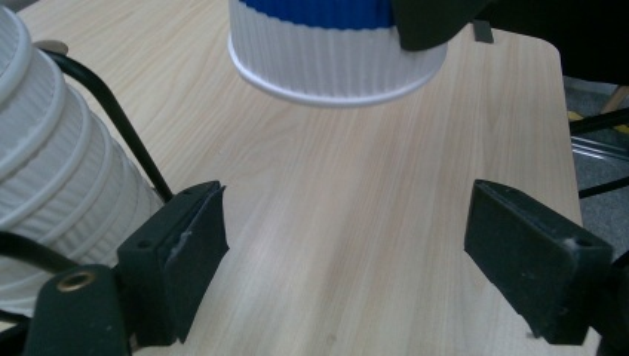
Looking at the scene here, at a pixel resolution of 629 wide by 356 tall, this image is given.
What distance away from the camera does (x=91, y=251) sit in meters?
0.126

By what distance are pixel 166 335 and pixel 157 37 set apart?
37.3 centimetres

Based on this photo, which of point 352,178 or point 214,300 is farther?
point 352,178

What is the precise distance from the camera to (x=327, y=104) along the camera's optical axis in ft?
0.313

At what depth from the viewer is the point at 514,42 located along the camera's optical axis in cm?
37.1

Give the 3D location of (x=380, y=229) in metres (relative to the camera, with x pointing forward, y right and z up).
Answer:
(0.229, 0.047, -0.036)

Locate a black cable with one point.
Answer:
[119,125]

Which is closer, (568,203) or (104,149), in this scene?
(104,149)

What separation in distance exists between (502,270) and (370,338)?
14.1 cm

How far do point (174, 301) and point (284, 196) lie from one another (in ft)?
0.567

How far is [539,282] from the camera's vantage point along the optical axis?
2.28 inches

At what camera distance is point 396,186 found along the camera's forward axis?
0.825 feet

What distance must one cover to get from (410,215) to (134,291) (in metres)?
0.201

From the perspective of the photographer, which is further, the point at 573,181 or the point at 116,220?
the point at 573,181

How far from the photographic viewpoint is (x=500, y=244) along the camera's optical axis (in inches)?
2.70

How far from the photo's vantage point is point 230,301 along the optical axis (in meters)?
0.197

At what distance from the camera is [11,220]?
94mm

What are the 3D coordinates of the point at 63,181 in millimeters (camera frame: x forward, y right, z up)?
(104, -82, -1)
